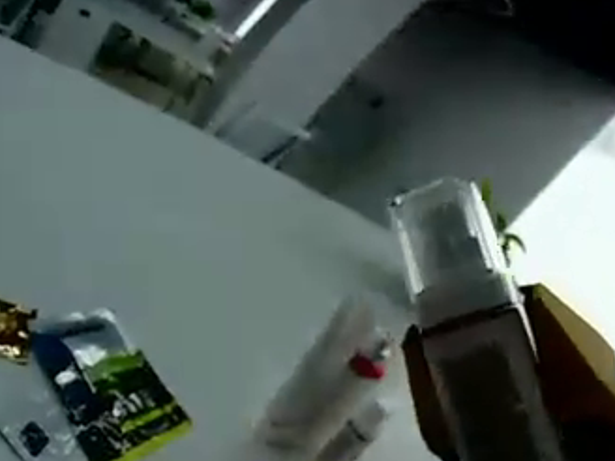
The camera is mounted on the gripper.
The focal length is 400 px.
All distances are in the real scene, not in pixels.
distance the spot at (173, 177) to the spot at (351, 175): 2.6 m.
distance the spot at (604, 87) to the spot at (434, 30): 1.7 m.
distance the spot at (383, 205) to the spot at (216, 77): 1.7 m.
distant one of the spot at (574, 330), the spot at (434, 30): The spot at (434, 30).
